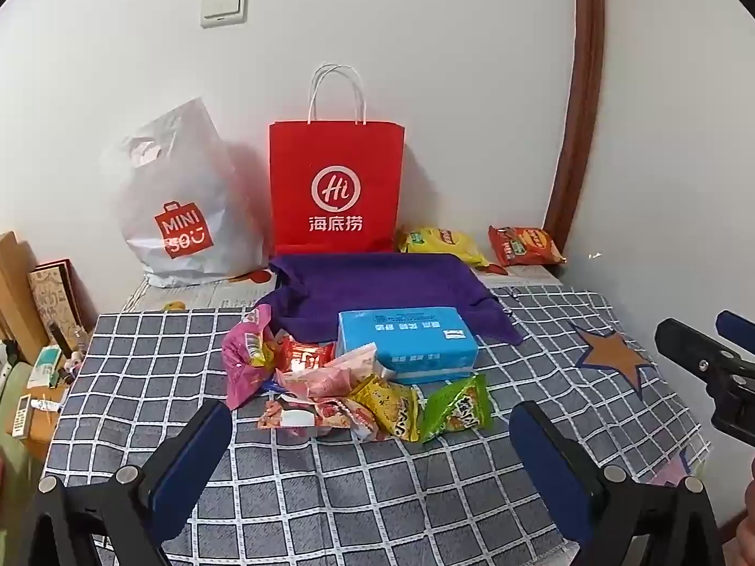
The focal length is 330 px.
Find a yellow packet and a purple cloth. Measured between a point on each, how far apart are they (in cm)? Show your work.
Yellow packet: at (391, 406), depth ≈ 31.5 cm
Purple cloth: at (377, 284), depth ≈ 57.5 cm
Gap in the image plane ≈ 13.7 cm
Depth gap = 57.5 - 31.5 = 26.0 cm
Total distance = √(gap in the image plane² + depth gap²) = √(13.7² + 26.0²) = 29.4 cm
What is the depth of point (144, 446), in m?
0.268
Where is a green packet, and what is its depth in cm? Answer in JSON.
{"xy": [458, 407], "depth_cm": 30.6}
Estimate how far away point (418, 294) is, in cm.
55.8
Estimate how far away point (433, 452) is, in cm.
30.0
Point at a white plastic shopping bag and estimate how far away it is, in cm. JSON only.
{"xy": [188, 213], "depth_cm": 47.0}
